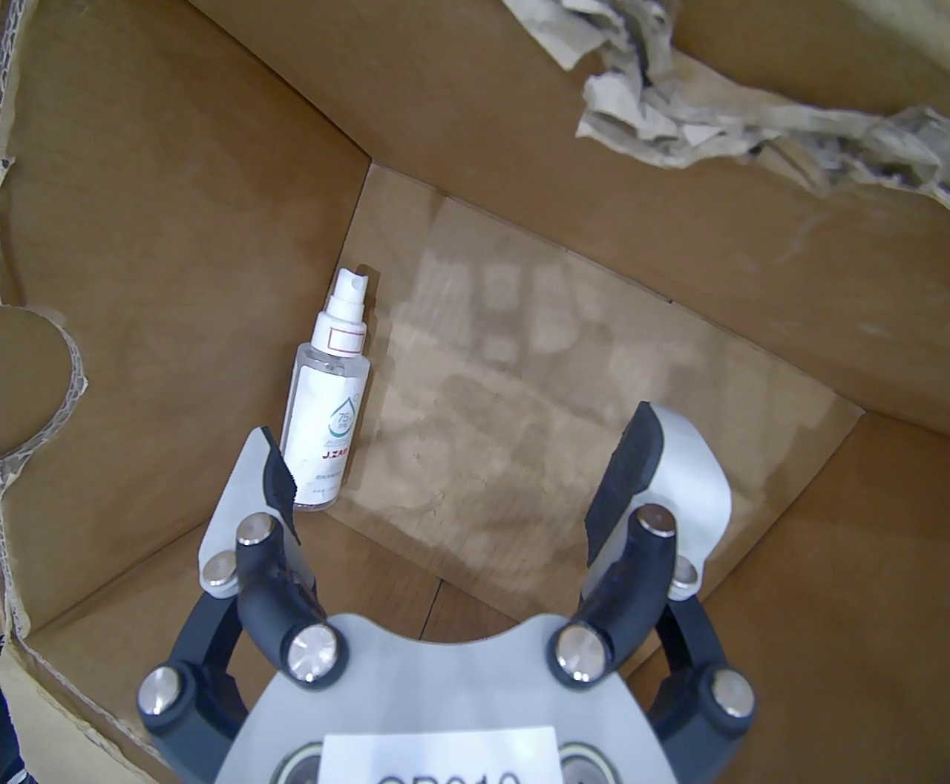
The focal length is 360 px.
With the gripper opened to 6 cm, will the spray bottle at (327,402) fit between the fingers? yes
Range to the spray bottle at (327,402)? 19.3 cm
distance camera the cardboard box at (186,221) 11.3 cm
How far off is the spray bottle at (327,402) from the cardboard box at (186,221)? 10.3 cm
